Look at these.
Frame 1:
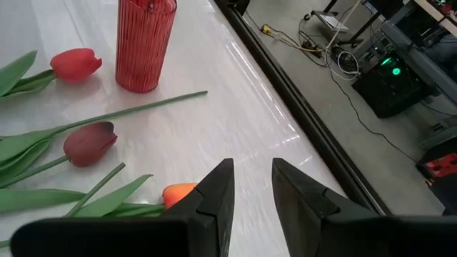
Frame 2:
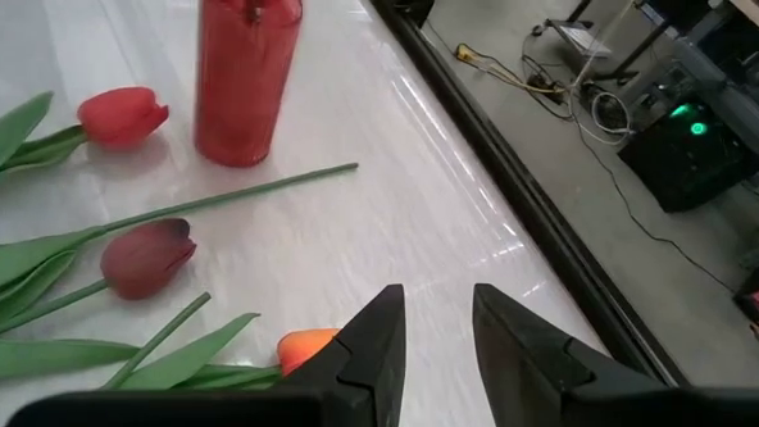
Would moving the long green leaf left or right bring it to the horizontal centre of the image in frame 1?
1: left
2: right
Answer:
2
